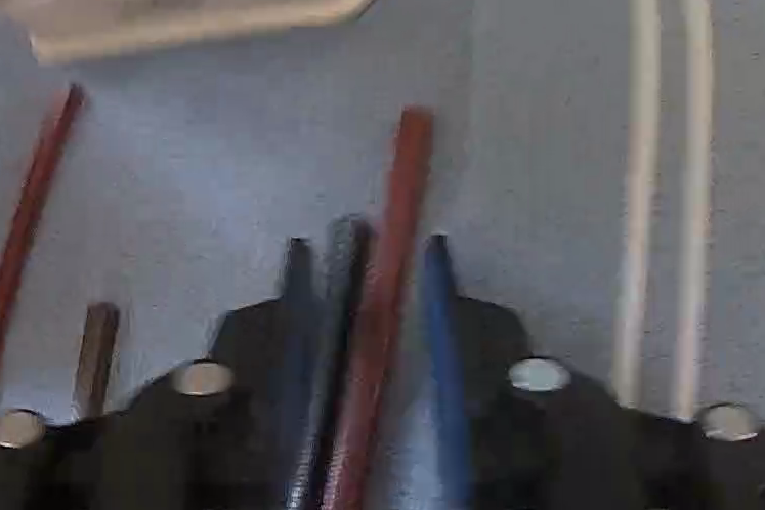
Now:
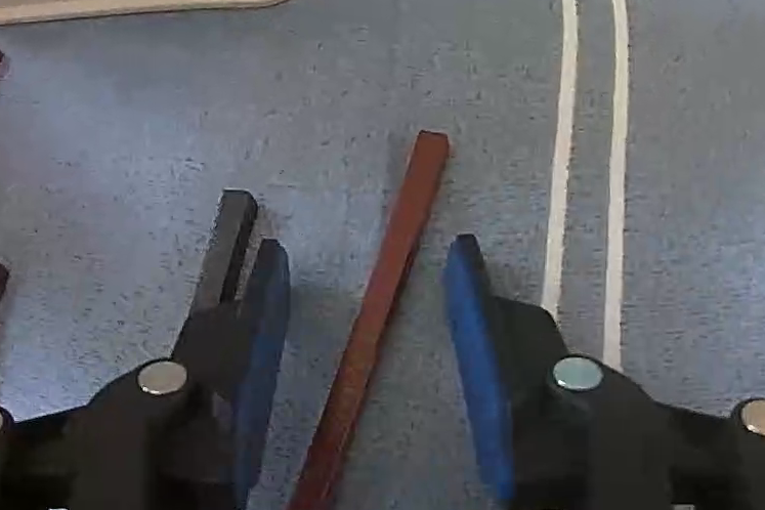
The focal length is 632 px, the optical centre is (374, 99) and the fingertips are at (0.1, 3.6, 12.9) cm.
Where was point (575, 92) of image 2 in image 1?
[656, 97]
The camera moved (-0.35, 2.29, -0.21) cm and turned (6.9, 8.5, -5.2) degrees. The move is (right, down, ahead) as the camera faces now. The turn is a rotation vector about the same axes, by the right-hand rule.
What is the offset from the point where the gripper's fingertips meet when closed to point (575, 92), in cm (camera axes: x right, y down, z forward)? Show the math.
Same point in image 1: (656, 97)
Lens distortion: large, but it mostly cancels out here
With the camera's turn undone = (656, 97) rotated by (-6.9, -8.5, 5.2) degrees = (548, 192)
Disparity in y = 192 - 92 = 100 px
Pixels from centre = 192 - 99 = 93 px
Depth = (focal length · move down - pixels from centre · move ahead) / disparity = (632 · 2.29 - 93 · (-0.21)) / 100 = (1447.28 - (-19.53)) / 100 = 1466.81 / 100 = 14.7 cm
Right of the camera = (x - centre x) · depth / focal length = (575 - 374) · 14.7 / 632 = 4.7 cm
Down from the camera = (y - centre y) · depth / focal length = (92 - 99) · 14.7 / 632 = -0.2 cm
From the fingertips = (right, down, depth) - fingertips = (4.7, -0.2, 14.7) - (0.1, 3.6, 12.9) = (4.6, -3.8, 1.8) cm
Between the fingers? no
